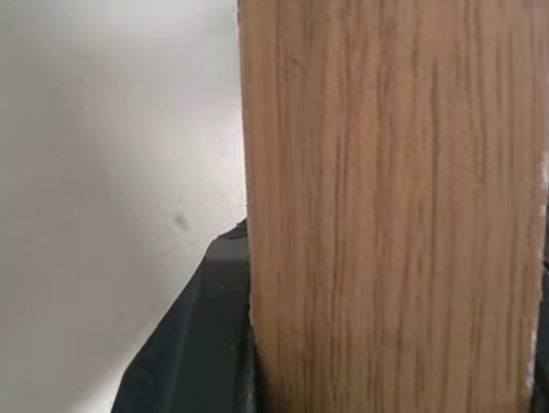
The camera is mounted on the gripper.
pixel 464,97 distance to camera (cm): 5
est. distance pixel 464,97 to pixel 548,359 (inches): 1
